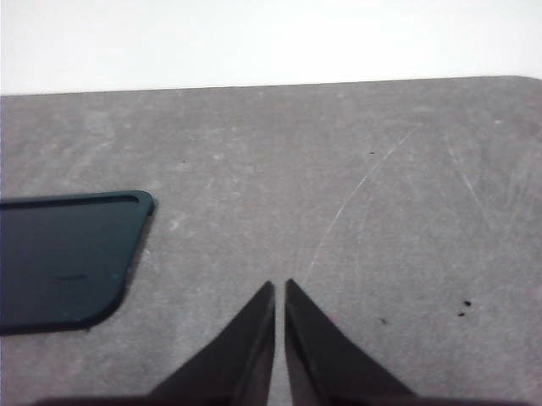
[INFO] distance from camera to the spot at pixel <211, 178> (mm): 418
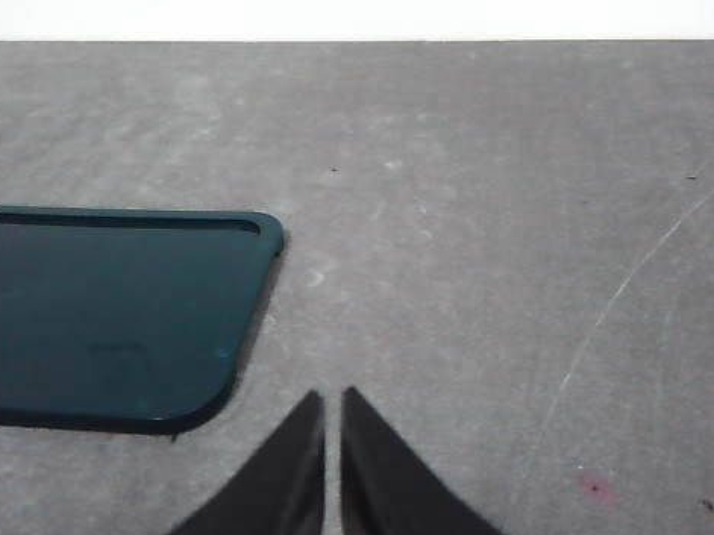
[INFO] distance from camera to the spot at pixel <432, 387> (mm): 291
